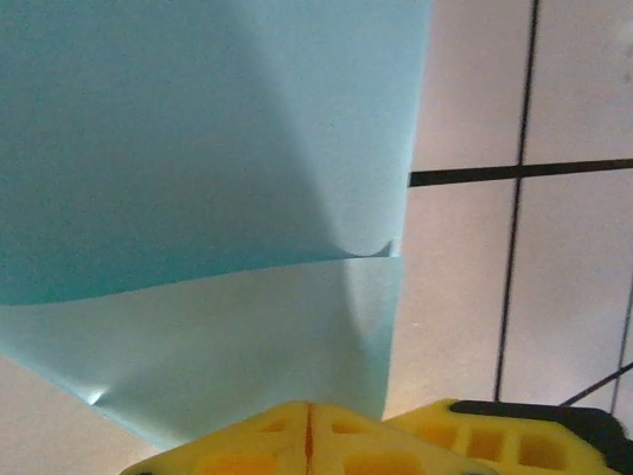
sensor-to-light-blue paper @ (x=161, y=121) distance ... 8.4 cm
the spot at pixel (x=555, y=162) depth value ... 16.2 cm
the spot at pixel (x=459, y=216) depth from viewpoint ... 13.7 cm
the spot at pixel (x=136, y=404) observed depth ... 8.8 cm
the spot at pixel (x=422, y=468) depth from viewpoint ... 6.6 cm
